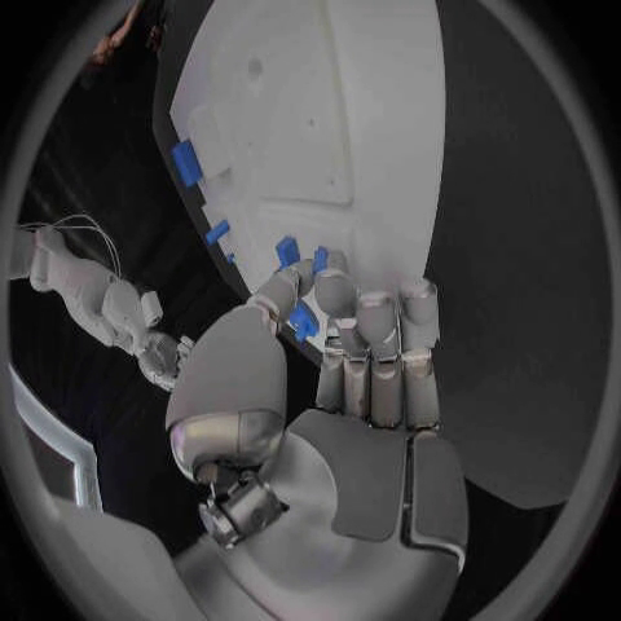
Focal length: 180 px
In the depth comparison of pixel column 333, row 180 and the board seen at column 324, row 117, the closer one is the board seen at column 324, row 117.
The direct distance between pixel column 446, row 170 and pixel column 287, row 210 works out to 12 centimeters.
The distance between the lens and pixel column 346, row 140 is 7 centimeters.
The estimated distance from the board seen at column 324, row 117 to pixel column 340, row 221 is 5 centimeters.
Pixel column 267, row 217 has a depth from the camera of 17 centimeters.
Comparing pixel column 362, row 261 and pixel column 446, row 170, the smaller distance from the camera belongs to pixel column 446, row 170.
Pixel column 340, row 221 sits 11 centimeters from the camera.
